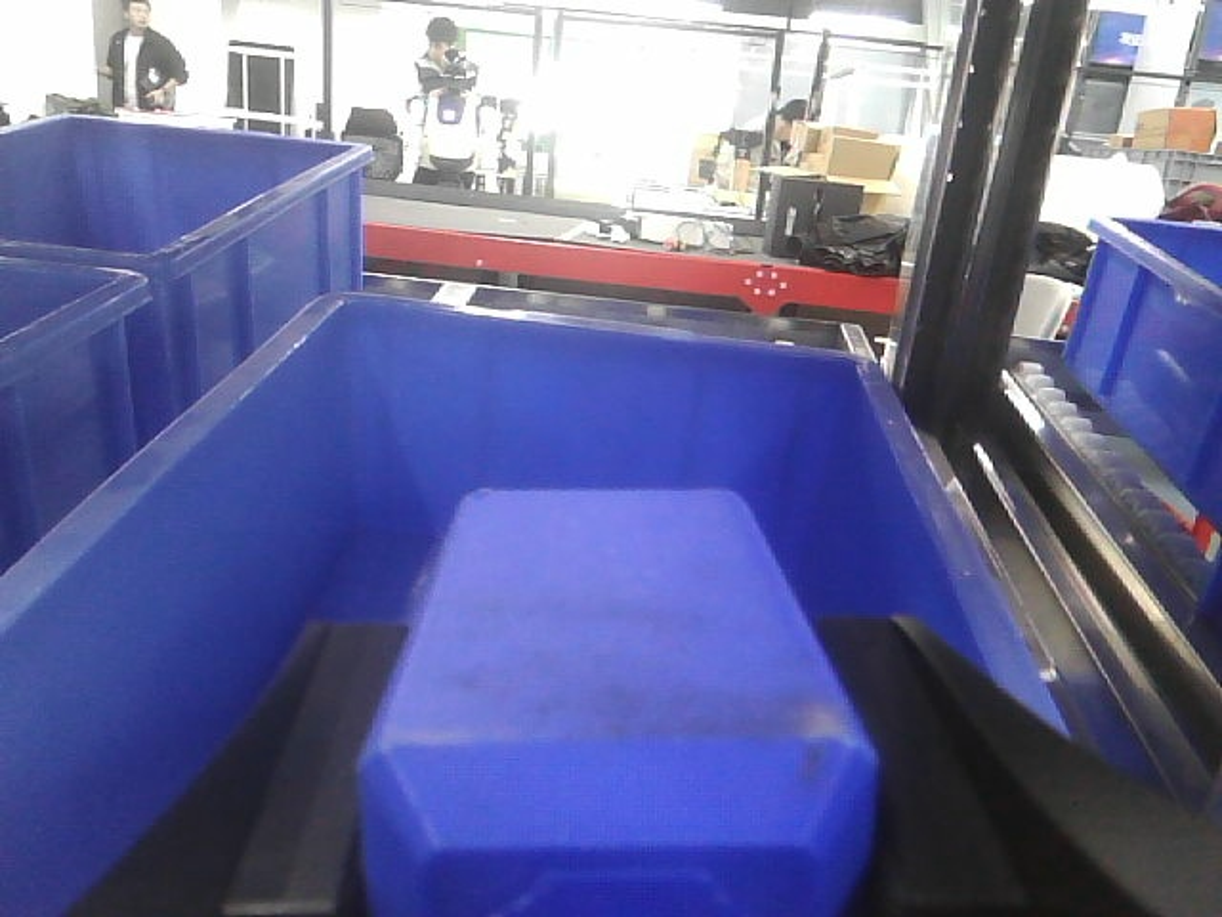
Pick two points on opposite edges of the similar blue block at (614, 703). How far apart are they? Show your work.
Real size ≈ 3.9 cm
Endpoints: (380, 703), (850, 703)
Size in the image = 850 - 380 = 470 px
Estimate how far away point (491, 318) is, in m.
0.606
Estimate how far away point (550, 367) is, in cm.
61.6
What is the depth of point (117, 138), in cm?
101.8
